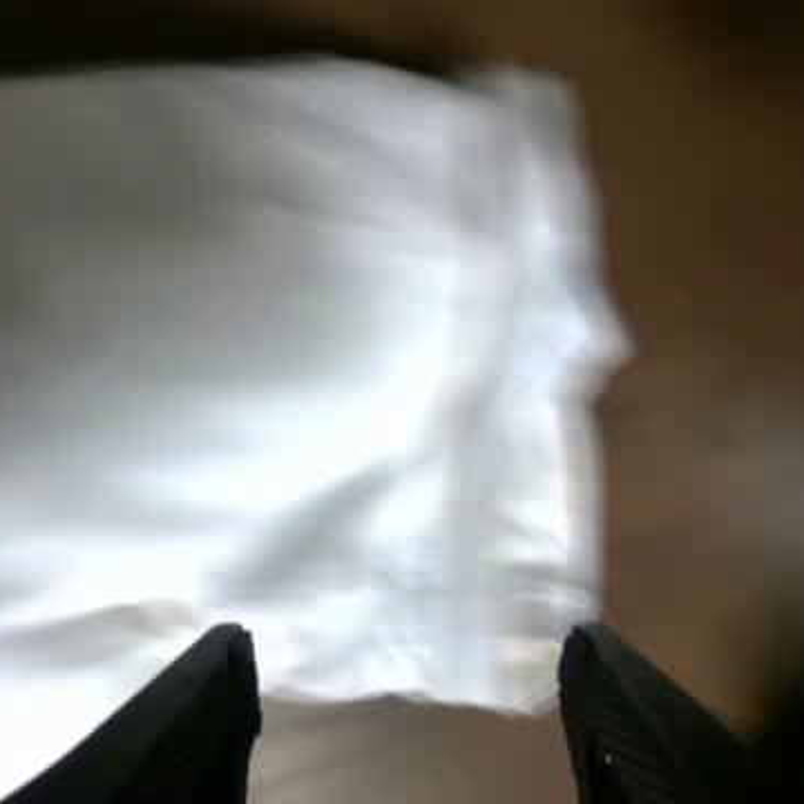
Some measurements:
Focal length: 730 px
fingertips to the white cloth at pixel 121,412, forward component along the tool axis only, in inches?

about 4.5in

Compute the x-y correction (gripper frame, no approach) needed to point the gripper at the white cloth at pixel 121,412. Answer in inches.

left 3.2in and down 0.8in

